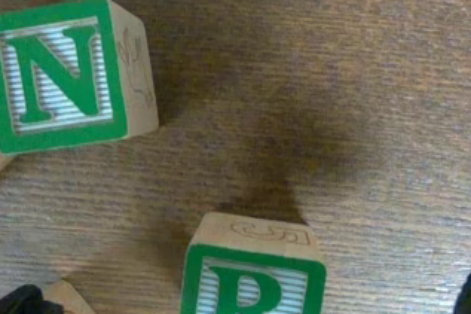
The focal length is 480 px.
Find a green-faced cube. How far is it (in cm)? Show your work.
Pixel: (63, 51)
Edges: (56, 4), (77, 144)
Size in pixels = √((77 - 56)² + (144 - 4)²) = 142 px
Real size ≈ 3.0 cm
Depth = focal length × real size / size in pixels = 480 × 3.0 / 142 = 10.1 cm
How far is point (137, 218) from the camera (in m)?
0.136
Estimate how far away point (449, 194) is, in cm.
13.0
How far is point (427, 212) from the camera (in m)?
0.131
